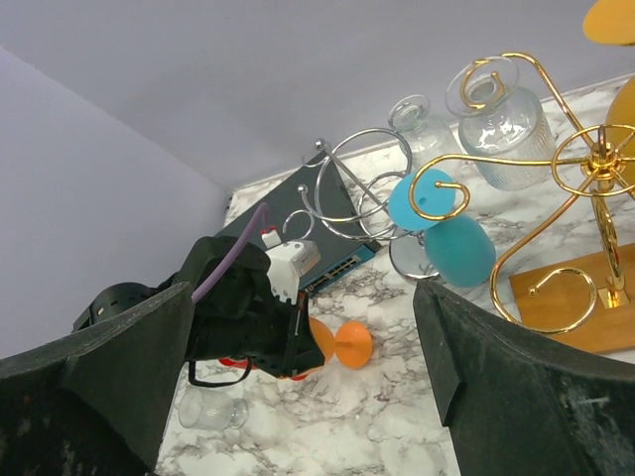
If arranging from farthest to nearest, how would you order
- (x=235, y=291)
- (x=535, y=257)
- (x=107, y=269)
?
(x=107, y=269)
(x=535, y=257)
(x=235, y=291)

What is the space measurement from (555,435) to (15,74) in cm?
100.9

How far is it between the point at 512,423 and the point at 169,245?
1.001 metres

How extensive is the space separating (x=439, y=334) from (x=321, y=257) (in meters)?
0.618

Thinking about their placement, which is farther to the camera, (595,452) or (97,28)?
(97,28)

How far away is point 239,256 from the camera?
0.351 meters

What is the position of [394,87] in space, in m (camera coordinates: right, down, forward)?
(0.135, -0.279, 0.706)

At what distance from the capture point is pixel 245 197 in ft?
3.484

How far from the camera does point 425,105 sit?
47.7cm

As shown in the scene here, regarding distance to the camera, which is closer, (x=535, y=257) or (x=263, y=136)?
(x=535, y=257)

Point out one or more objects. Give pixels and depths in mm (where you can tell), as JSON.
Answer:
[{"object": "teal glass", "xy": [458, 248]}, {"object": "gold rack", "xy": [585, 159], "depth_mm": 254}]

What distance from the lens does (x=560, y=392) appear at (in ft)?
0.201

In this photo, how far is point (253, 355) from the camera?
16.55 inches

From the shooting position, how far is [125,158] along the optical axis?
0.919 m

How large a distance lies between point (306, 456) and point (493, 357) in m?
0.642

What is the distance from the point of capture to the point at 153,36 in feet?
2.253

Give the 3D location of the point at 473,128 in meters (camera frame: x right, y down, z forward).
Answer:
(0.127, -0.093, 0.320)

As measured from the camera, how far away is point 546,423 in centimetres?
6.5
